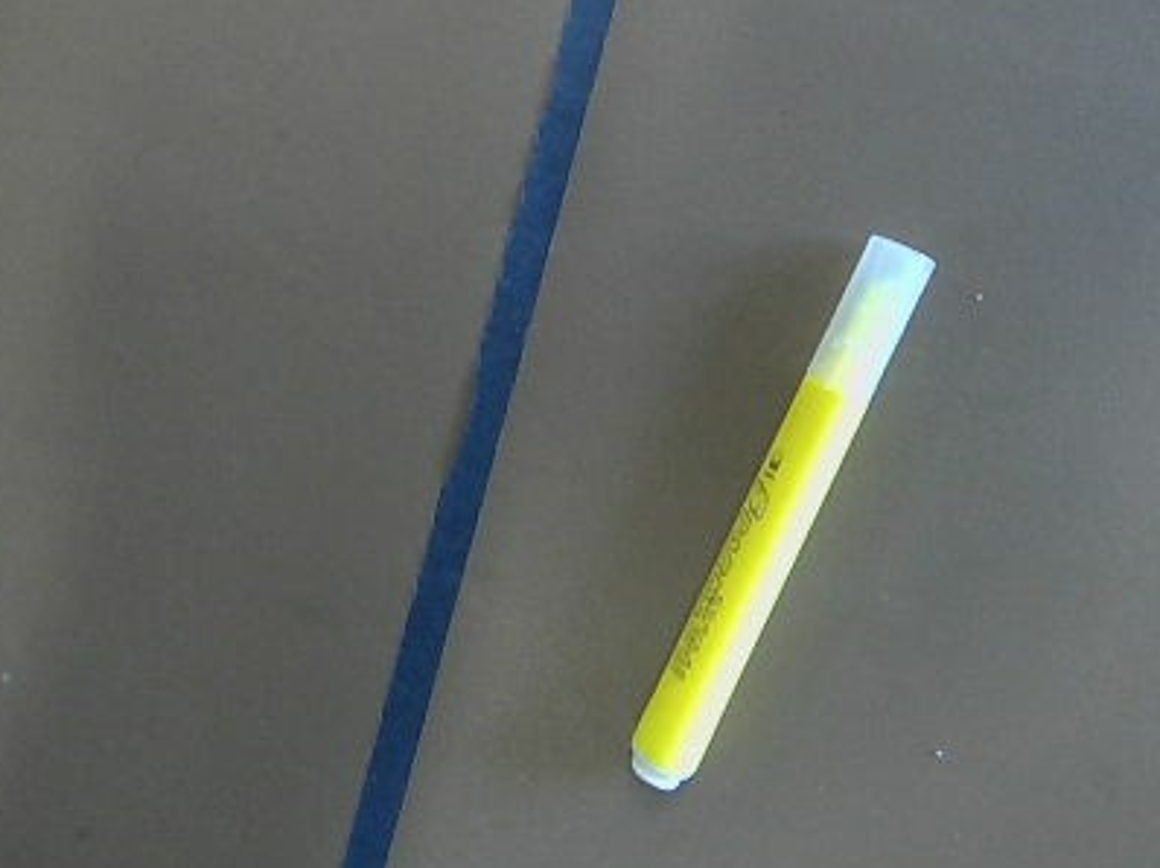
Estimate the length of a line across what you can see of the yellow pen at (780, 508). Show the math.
True size ≈ 13.4 cm
Opposite edges: (651, 781), (904, 247)
Size in pixels = √((904 − 651)² + (781 − 247)²) = 591 px
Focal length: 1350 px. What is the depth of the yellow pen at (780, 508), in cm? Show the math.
Distance = focal length × true size ÷ size in pixels = 1350 × 13.4 ÷ 591 = 30.6 cm
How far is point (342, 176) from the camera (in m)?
0.313
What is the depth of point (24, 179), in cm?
31.5
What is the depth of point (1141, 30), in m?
0.306
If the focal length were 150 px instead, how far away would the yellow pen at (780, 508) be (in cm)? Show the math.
Distance = focal length × true size ÷ size in pixels = 150 × 13.4 ÷ 591 = 3.4 cm
